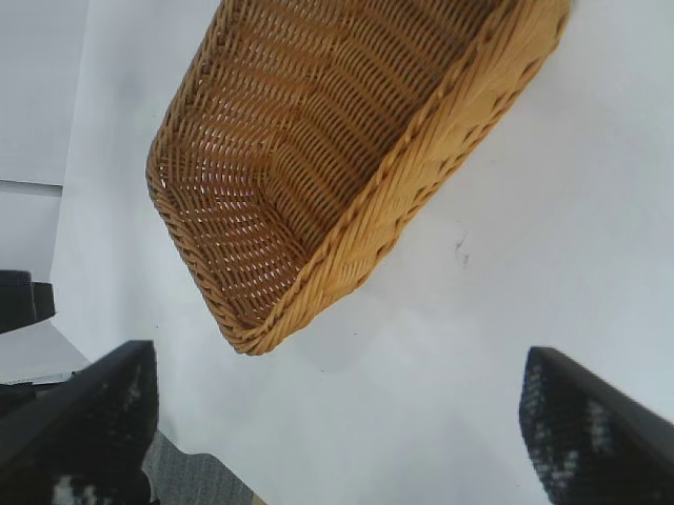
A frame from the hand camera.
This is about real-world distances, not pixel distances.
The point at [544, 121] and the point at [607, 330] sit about 10.8 cm from each other.
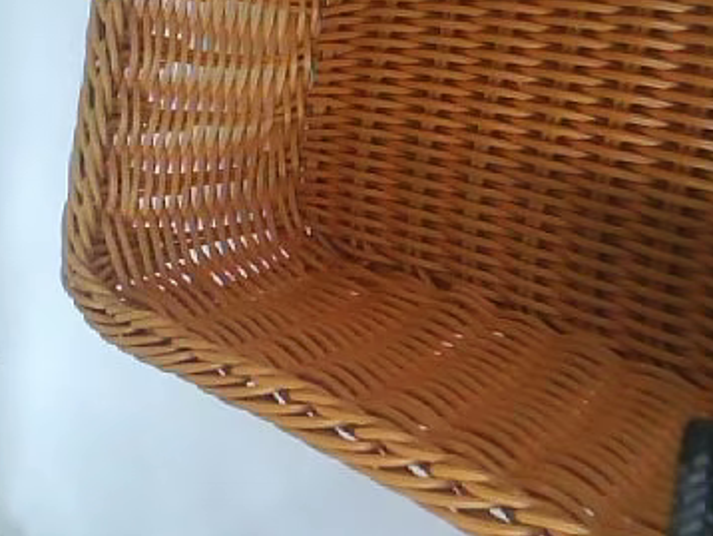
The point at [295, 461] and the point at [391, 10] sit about 16.6 cm from each other.
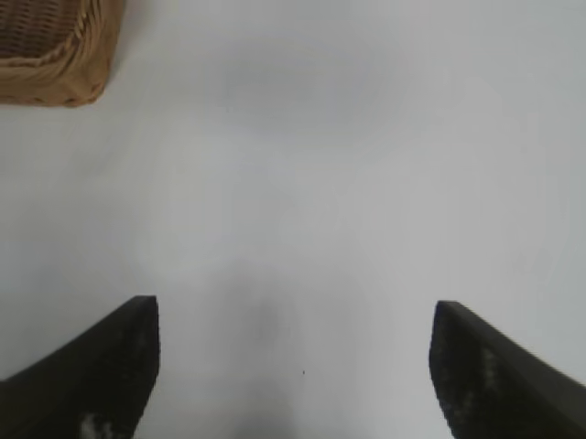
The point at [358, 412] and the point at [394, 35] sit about 28.7 cm from each other.
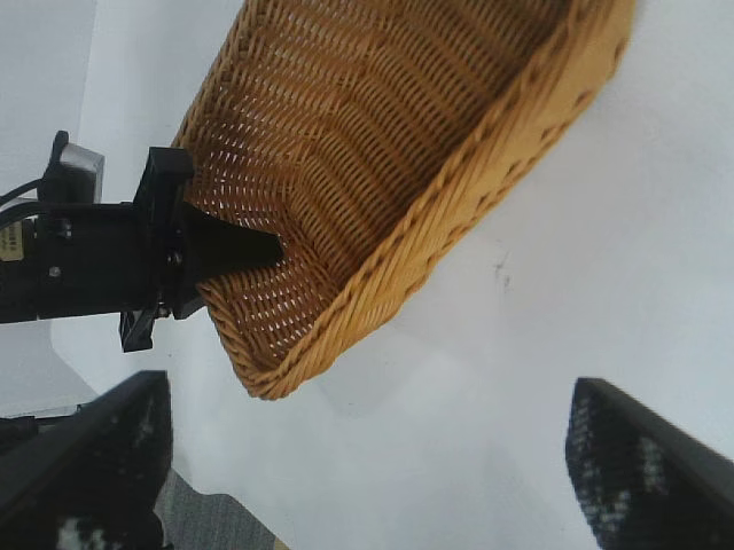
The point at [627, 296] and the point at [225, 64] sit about 24.4 cm from each other.
